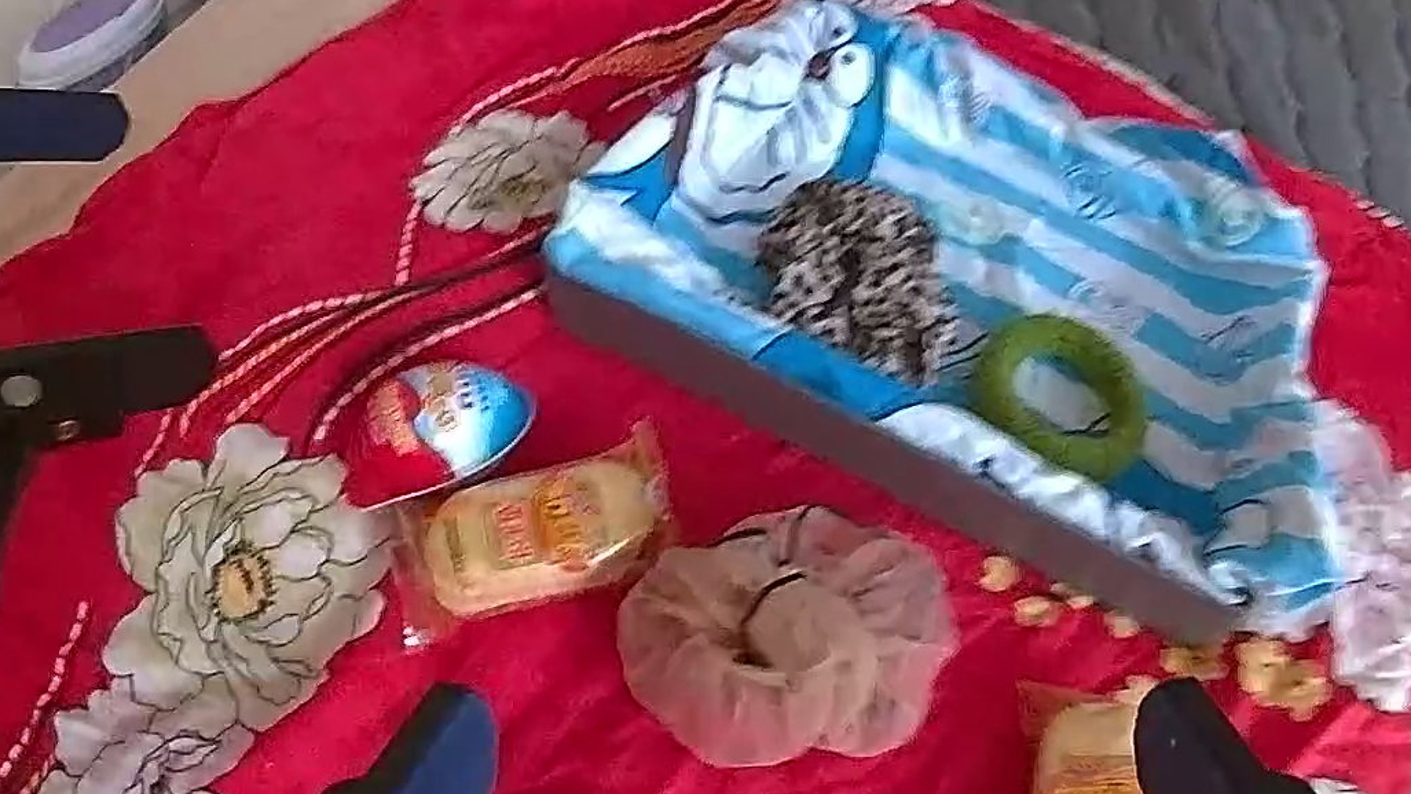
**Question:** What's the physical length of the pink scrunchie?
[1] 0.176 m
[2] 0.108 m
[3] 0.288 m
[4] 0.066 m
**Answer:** 2

